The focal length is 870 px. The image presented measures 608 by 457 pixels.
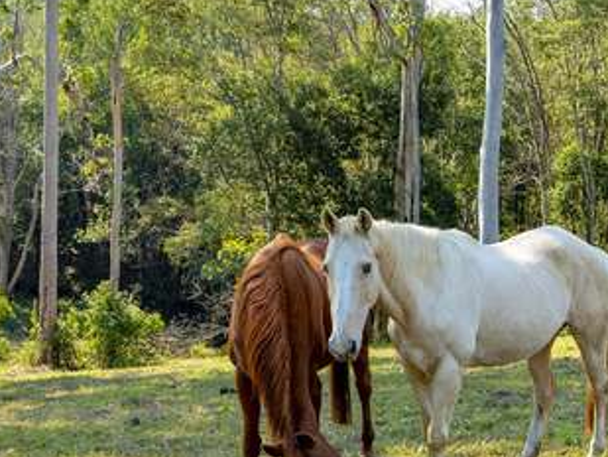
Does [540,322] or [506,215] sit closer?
[540,322]

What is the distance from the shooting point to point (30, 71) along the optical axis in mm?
30662

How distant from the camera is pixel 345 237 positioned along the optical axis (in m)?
4.56

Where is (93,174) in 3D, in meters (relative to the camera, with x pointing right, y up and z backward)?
(-6.80, 1.80, -29.42)

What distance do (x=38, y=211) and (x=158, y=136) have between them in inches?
220

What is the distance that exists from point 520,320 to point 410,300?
0.86 m

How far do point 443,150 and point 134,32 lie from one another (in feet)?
33.0

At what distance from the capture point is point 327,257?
4.58 meters

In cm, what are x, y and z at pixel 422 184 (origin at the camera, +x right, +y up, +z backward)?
(310, 116, -2250)

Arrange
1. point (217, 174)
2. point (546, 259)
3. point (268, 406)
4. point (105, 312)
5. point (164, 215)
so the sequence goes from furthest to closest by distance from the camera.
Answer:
1. point (164, 215)
2. point (217, 174)
3. point (105, 312)
4. point (546, 259)
5. point (268, 406)

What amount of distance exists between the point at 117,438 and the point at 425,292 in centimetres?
382

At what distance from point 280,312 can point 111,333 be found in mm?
10530

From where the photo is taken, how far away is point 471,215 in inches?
968

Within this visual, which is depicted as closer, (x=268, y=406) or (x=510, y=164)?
(x=268, y=406)

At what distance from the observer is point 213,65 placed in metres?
25.8

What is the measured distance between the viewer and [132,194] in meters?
32.3

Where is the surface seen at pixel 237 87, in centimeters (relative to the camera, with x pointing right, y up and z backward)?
(-175, 378, -2356)

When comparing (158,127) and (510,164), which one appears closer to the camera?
(510,164)

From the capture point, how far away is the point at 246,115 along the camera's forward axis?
76.7 ft

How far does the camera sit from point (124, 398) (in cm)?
986

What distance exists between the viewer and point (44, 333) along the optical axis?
14.8 metres

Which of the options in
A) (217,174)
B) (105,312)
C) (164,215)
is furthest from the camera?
(164,215)

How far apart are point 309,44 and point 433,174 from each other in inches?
251
